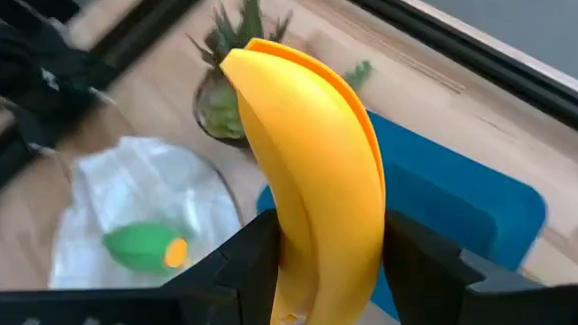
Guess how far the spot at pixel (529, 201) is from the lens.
about 8.7 in

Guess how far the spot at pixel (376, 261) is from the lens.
about 3.6 in

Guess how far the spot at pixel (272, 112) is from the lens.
about 3.2 in

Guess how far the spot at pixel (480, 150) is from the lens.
about 11.6 in

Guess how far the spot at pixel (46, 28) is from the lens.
about 20.8 in

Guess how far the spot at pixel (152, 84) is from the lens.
about 18.0 in

